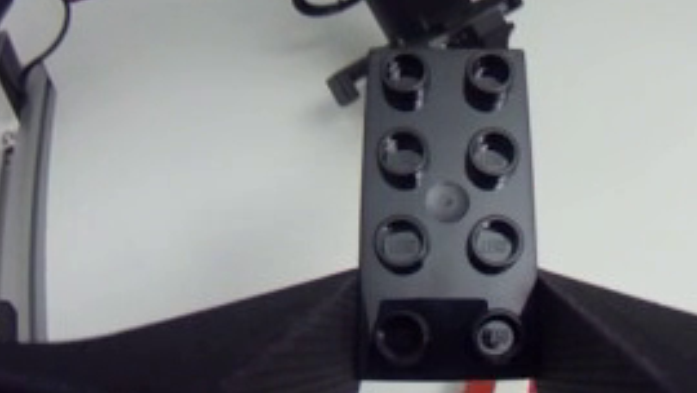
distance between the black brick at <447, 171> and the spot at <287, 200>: 0.303 m
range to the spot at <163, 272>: 0.374 m
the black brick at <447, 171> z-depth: 0.110 m
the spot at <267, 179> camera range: 0.421 m
